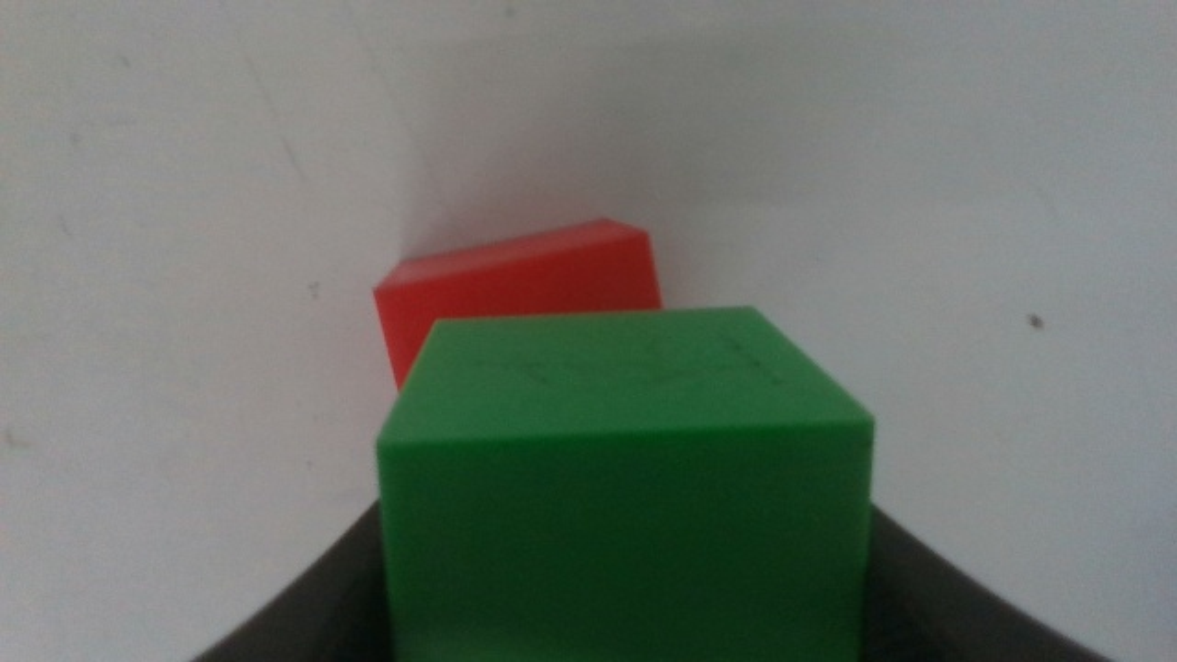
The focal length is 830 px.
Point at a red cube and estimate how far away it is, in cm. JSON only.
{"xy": [571, 269], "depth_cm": 15.6}
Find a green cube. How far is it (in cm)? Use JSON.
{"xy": [622, 451], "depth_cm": 9.0}
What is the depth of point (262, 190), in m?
0.185
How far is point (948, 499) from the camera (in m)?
0.223
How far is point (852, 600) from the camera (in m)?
0.093
